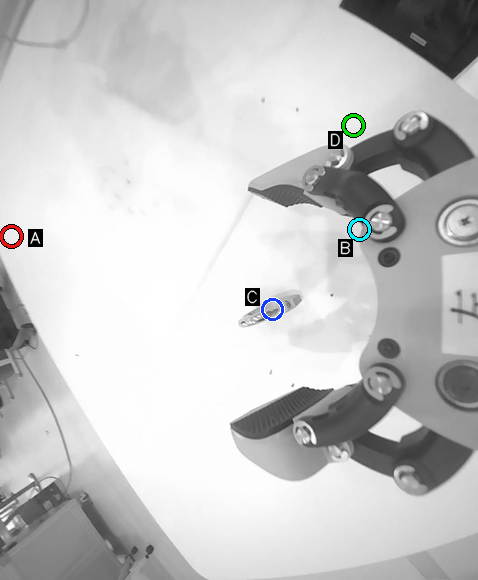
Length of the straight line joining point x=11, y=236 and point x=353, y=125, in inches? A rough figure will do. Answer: I get 23 in.
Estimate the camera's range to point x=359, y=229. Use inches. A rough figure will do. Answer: Depth: 7 in.
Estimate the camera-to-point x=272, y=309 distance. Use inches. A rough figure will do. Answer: Looks like 6 in.
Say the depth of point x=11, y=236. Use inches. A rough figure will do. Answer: Approximately 15 in.
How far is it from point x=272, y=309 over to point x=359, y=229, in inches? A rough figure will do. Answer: Close to 4 in.
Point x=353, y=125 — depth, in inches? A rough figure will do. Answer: Maybe 6 in.
